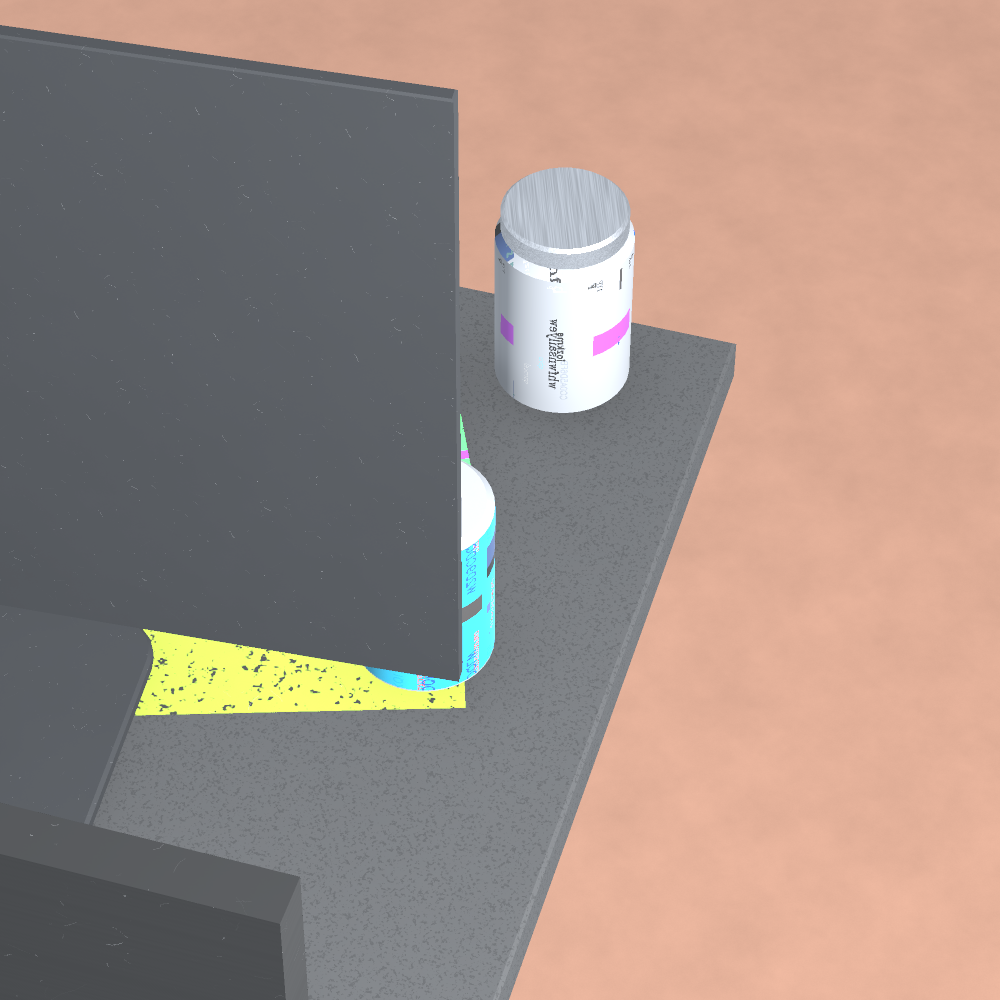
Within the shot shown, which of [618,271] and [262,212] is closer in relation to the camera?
[262,212]

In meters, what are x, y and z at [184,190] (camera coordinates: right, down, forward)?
(-0.132, -0.130, 1.382)

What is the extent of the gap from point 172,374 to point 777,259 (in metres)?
1.535

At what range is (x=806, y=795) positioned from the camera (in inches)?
99.28

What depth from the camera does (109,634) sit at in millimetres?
1727

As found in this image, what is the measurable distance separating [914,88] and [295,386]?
5.749ft

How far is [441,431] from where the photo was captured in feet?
4.768

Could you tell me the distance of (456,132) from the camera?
52.47 inches

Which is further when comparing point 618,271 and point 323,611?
point 618,271

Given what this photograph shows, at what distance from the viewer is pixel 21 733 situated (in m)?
1.681

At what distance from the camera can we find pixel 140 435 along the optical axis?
1497mm

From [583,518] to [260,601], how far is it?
288mm

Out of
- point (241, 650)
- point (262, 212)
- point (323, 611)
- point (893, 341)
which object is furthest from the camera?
point (893, 341)

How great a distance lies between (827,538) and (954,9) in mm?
717

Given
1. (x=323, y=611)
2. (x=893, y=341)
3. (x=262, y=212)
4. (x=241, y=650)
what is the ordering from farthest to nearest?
1. (x=893, y=341)
2. (x=241, y=650)
3. (x=323, y=611)
4. (x=262, y=212)

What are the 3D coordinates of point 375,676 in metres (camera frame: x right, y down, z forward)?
(-0.065, 0.092, 1.715)

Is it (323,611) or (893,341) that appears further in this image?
(893,341)

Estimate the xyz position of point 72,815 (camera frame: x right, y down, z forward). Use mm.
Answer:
(-213, 157, 1645)

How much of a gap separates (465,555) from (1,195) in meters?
0.345

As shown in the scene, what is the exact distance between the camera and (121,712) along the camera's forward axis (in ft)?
5.547

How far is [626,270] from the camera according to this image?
1796mm

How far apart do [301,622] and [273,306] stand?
0.205 meters

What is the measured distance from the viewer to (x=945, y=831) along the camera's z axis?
2498 mm
